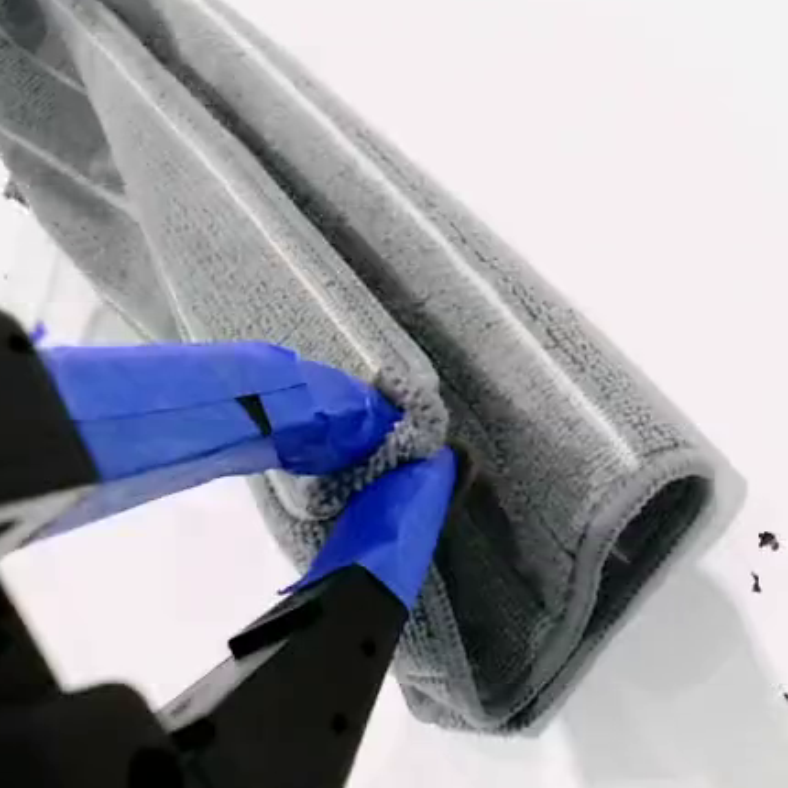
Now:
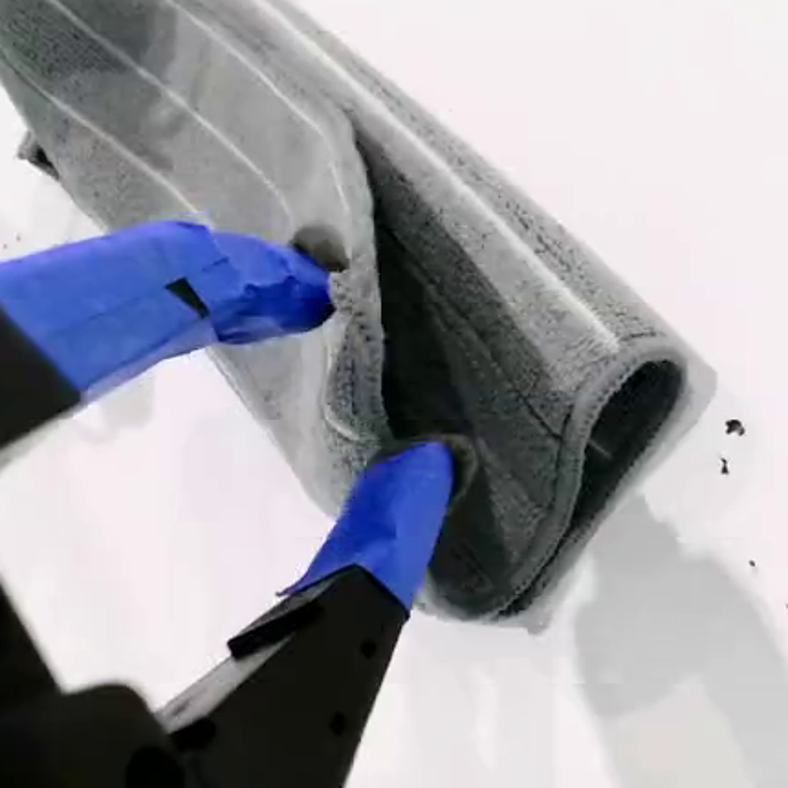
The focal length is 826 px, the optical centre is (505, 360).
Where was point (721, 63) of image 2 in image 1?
[750, 143]
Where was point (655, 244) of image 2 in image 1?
[678, 335]
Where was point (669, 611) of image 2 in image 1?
[696, 735]
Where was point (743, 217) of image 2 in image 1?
[775, 312]
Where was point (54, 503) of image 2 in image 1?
[39, 560]
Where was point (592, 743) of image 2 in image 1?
out of view
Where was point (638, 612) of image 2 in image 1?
[661, 734]
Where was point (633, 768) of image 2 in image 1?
out of view
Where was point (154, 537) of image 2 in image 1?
[143, 605]
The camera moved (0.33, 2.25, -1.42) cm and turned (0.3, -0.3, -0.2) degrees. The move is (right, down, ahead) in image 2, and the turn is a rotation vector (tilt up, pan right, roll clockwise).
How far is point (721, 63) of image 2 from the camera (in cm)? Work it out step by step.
Same point in image 1: (750, 143)
Lens distortion: small
Without the rotation = (750, 143) rotated by (-0.3, 0.3, 0.2) degrees = (755, 148)
Shift in y = 148 - 63 = 85 px
Pixels from centre = 148 - 360 = -212 px
Depth = (focal length * move down - pixels from centre * move ahead) / shift = (826 * 2.25 - (-212) * (-1.42)) / 85 = (1858.5 - 301.04) / 85 = 1557.46 / 85 = 18.3 cm
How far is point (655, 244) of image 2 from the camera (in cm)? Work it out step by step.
Same point in image 1: (678, 335)
Lens distortion: small
Without the rotation = (678, 335) rotated by (-0.3, 0.3, 0.2) degrees = (683, 340)
Shift in y = 340 - 244 = 96 px
Pixels from centre = 340 - 360 = -20 px
Depth = (focal length * move down - pixels from centre * move ahead) / shift = (826 * 2.25 - (-20) * (-1.42)) / 96 = (1858.5 - 28.4) / 96 = 1830.1 / 96 = 19.1 cm
